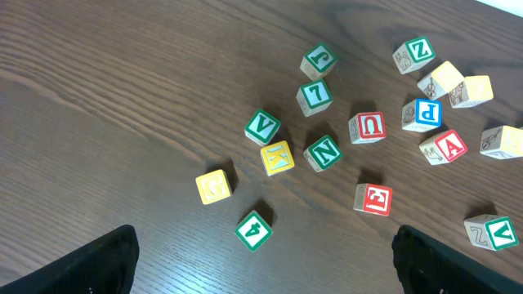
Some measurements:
Q: Is the gripper going to be short of the plain-looking yellow block at pixel (211, 182) even after moving 0.4 metres in the direction it points? Yes or no?
A: No
Q: Tell me the sideways distance I'd have to cover to line up with the red-lettered cube at pixel (373, 199). Answer in m.
A: 0.118 metres right
Q: I'm aiming for the plain-looking yellow block at pixel (211, 182): left or right from here?
A: Left
